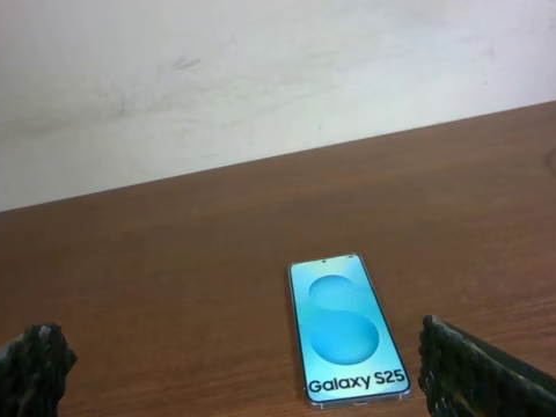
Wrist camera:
how far the phone @ (348, 330) from gripper fingers
(in cm) Digits only.
=> 21.9
